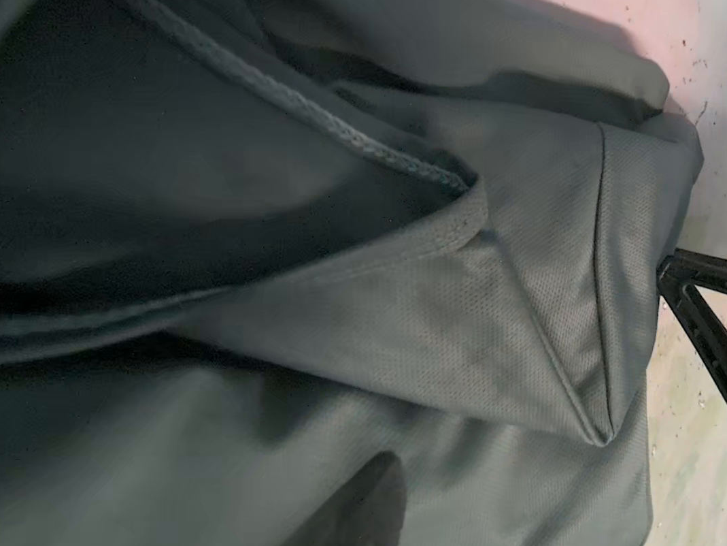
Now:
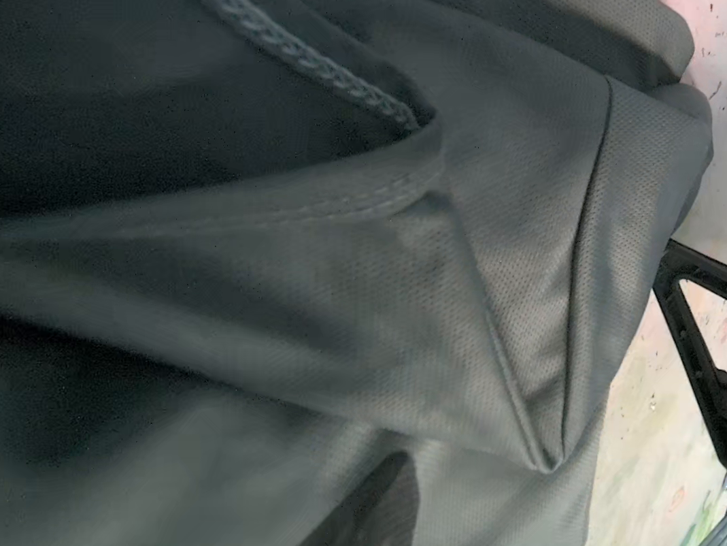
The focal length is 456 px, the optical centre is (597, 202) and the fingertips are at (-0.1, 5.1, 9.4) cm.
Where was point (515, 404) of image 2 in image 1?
[563, 383]
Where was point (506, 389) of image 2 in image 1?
[553, 372]
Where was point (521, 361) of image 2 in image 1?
[567, 357]
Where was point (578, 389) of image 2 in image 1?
[615, 373]
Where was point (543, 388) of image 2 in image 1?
[588, 377]
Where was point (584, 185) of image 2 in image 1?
[593, 209]
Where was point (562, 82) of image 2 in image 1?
[564, 134]
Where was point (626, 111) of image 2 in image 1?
[617, 147]
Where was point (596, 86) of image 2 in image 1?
[590, 132]
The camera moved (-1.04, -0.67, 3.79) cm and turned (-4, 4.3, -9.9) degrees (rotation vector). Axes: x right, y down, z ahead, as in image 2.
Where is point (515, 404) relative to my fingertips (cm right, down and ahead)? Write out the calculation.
In image 1: (563, 383)
Lens distortion: small
Without the rotation = (563, 383) rotated by (4, -4.3, 9.9) degrees = (502, 338)
Shift in y = 338 - 404 = -66 px
Pixels from centre = 338 - 202 = 136 px
Depth = (focal length × move down - pixels from centre × move ahead) / shift = (456 × (-0.67) - 136 × 3.79) / (-66) = (-305.52 - 515.44) / (-66) = -820.96 / (-66) = 12.4 cm
Right of the camera ≈ -2.2 cm
Down from the camera ≈ 5.1 cm
From the fingertips = (right, down, depth) - fingertips = (-2.2, 5.1, 12.4) - (-0.1, 5.1, 9.4) = (-2.1, 0.0, 3.0) cm
Would the fingertips close on that exact spot? no
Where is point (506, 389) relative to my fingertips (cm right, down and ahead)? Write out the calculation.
In image 1: (553, 372)
Lens distortion: small
Without the rotation = (553, 372) rotated by (4, -4.3, 9.9) degrees = (494, 326)
Shift in y = 326 - 389 = -63 px
Pixels from centre = 326 - 202 = 124 px
Depth = (focal length × move down - pixels from centre × move ahead) / shift = (456 × (-0.67) - 124 × 3.79) / (-63) = (-305.52 - 469.96) / (-63) = -775.48 / (-63) = 12.3 cm
Right of the camera ≈ -2.4 cm
Down from the camera ≈ 4.7 cm
From the fingertips = (right, down, depth) - fingertips = (-2.4, 4.7, 12.3) - (-0.1, 5.1, 9.4) = (-2.3, -0.4, 2.9) cm
Would the fingertips close on that exact spot? no
